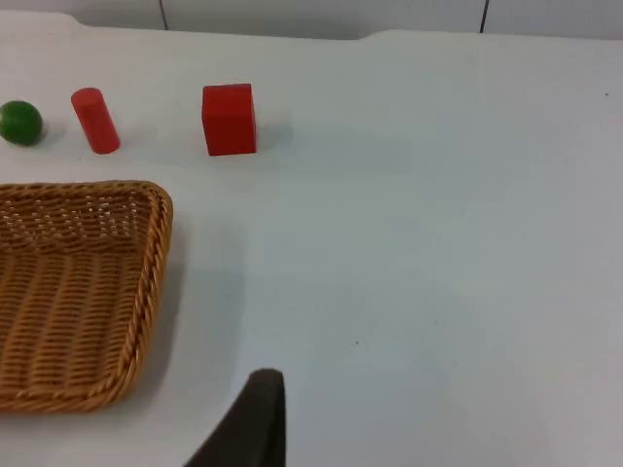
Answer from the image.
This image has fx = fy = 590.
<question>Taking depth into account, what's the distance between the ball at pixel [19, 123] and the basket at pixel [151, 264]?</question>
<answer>About 10.6 inches.</answer>
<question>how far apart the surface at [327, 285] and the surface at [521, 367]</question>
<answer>About 6.2 inches.</answer>
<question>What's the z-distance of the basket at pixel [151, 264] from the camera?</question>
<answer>About 16.5 inches.</answer>
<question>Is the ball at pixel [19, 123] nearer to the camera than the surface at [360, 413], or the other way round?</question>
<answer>The surface at [360, 413].</answer>
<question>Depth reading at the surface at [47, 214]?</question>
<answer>About 18.8 inches.</answer>
